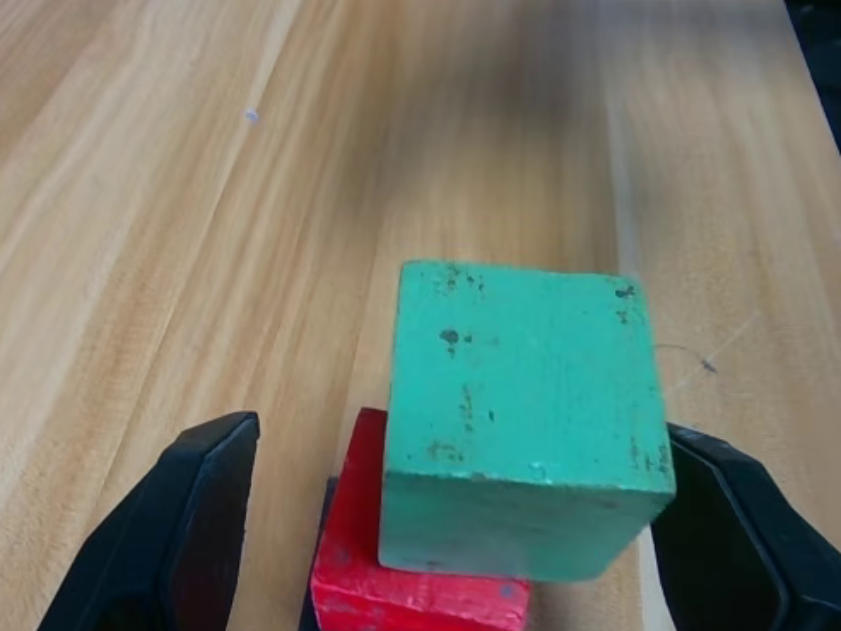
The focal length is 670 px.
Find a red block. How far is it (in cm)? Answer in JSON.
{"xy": [450, 619], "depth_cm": 12.4}
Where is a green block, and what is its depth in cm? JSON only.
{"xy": [530, 462], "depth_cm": 9.5}
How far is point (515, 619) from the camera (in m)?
0.122
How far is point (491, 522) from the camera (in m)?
0.106
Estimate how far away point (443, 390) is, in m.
0.101
